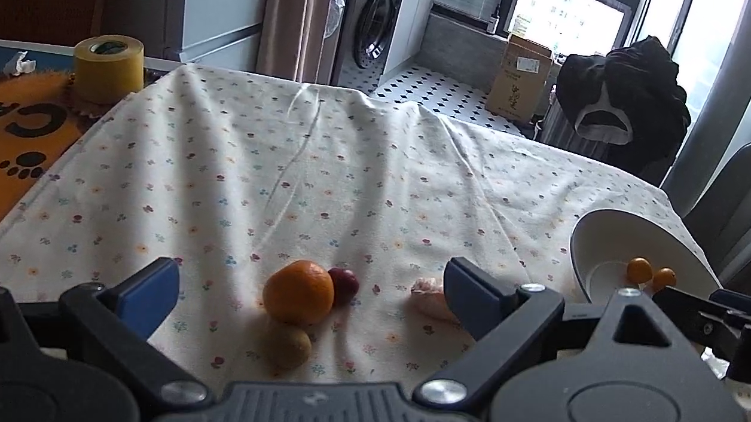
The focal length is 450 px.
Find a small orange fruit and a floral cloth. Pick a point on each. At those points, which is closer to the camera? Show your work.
Small orange fruit: pixel (299, 293), depth ≈ 24.3 cm
Floral cloth: pixel (229, 174), depth ≈ 36.4 cm
Depths: 24.3 < 36.4
Closer to the camera: small orange fruit
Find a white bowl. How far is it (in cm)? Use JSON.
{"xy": [608, 239], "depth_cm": 35.3}
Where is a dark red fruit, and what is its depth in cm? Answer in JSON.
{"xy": [346, 282], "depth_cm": 27.3}
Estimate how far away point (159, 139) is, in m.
0.382
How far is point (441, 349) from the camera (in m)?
0.261
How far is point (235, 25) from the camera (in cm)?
111.6
